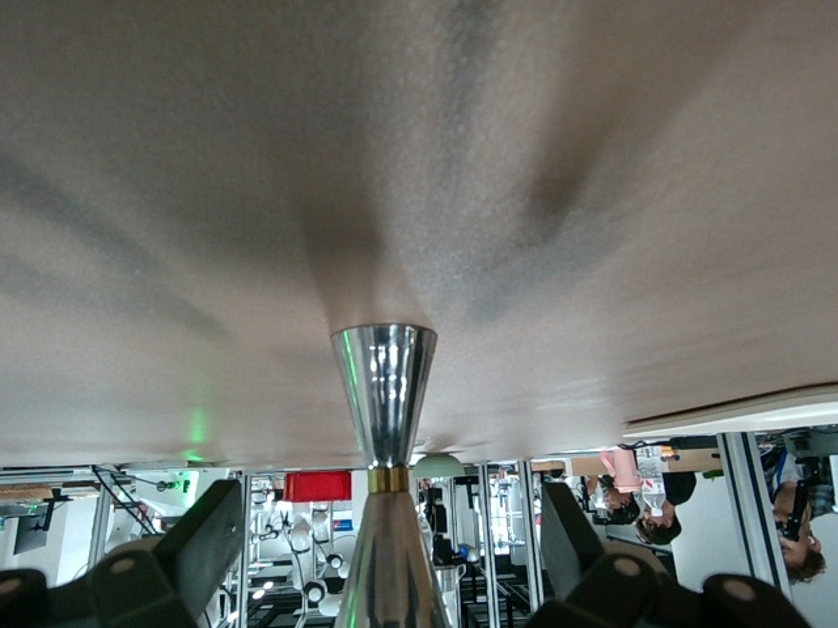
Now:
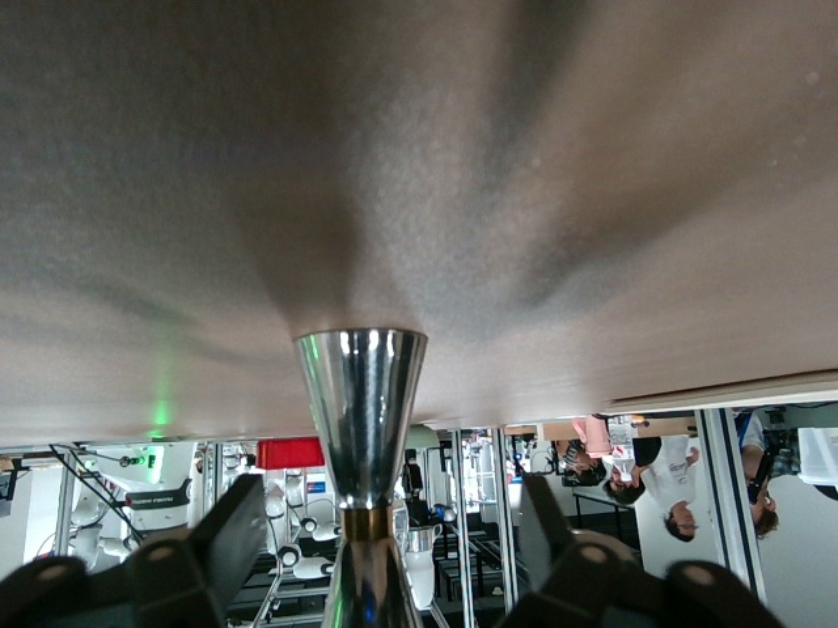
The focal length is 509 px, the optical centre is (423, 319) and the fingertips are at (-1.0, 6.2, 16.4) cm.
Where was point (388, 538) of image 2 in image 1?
[406, 493]
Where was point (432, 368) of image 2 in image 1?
[445, 373]
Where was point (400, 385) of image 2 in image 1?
[415, 369]
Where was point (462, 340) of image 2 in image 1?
[469, 338]
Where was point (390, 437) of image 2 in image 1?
[407, 410]
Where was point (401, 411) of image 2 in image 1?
[416, 389]
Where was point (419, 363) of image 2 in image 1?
[431, 353]
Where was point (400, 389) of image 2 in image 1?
[415, 373]
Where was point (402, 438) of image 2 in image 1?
[417, 414]
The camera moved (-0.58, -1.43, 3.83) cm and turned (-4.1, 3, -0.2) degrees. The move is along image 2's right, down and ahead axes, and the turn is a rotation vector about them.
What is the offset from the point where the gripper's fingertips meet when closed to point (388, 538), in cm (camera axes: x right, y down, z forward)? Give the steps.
Match in image 1: (406, 493)
Lens distortion: small
With the camera's turn undone = (406, 493) rotated by (4.1, -3, 0.2) degrees = (379, 454)
Disparity in y = 454 - 538 = -84 px
Pixels from centre = 454 - 319 = 135 px
Depth = (focal length * move down - pixels from centre * move ahead) / disparity = (509 * (-1.43) - 135 * 3.83) / (-84) = (-727.87 - 517.05) / (-84) = -1244.92 / (-84) = 14.8 cm
Right of the camera = (x - centre x) * depth / focal length = (388 - 423) * 14.8 / 509 = -1.0 cm
Down from the camera = (y - centre y) * depth / focal length = (538 - 319) * 14.8 / 509 = 6.4 cm
From the fingertips = (right, down, depth) - fingertips = (-1.0, 6.4, 14.8) - (-1.0, 6.2, 16.4) = (0.0, 0.2, -1.6) cm
If I closed now, would that point be between the fingertips? yes
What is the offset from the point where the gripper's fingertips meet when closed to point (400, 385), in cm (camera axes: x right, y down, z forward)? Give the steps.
Match in image 1: (415, 369)
Lens distortion: small
With the camera's turn undone = (415, 369) rotated by (4.1, -3, 0.2) degrees = (388, 332)
Disparity in y = 332 - 385 = -53 px
Pixels from centre = 332 - 319 = 13 px
Depth = (focal length * move down - pixels from centre * move ahead) / disparity = (509 * (-1.43) - 13 * 3.83) / (-53) = (-727.87 - 49.79) / (-53) = -777.66 / (-53) = 14.7 cm
Right of the camera = (x - centre x) * depth / focal length = (400 - 423) * 14.7 / 509 = -0.7 cm
Down from the camera = (y - centre y) * depth / focal length = (385 - 319) * 14.7 / 509 = 1.9 cm
From the fingertips = (right, down, depth) - fingertips = (-0.7, 1.9, 14.7) - (-1.0, 6.2, 16.4) = (0.3, -4.3, -1.7) cm
If I closed now, would that point be between the fingertips? no
